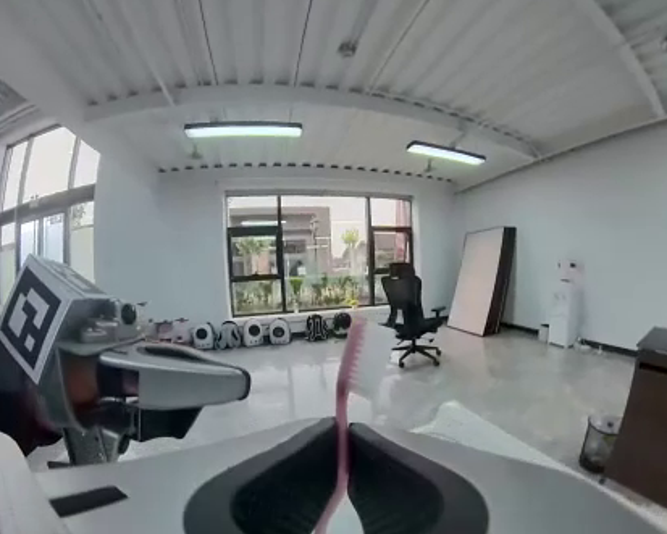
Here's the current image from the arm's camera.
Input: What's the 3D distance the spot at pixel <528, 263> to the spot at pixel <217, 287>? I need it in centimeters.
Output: 455.6 cm
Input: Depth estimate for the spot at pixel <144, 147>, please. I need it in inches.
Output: 96.8 in
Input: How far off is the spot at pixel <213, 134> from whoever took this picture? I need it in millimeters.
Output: 2037 mm
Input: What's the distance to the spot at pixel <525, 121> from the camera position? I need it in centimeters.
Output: 214.2 cm
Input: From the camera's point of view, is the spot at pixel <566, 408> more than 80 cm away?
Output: Yes
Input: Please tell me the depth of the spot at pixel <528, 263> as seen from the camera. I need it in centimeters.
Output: 290.8 cm
